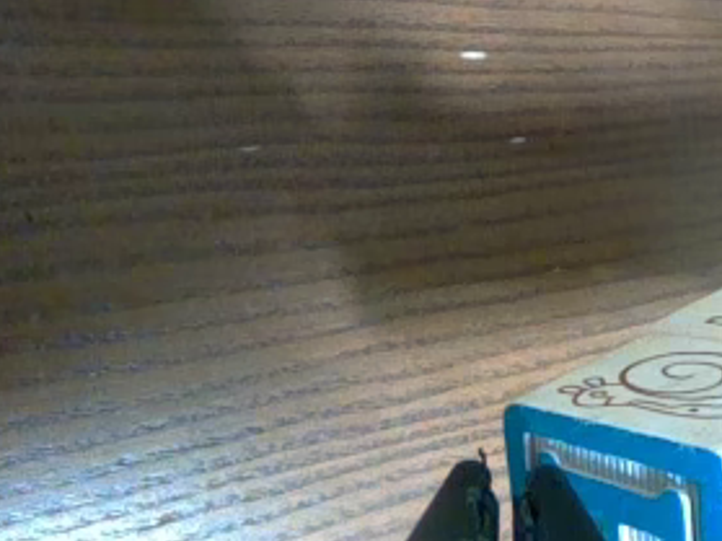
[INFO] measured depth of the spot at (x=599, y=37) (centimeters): 15.9
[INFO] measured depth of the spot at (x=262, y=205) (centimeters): 13.3
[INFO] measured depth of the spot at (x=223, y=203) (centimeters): 13.1
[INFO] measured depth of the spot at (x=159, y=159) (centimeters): 12.6
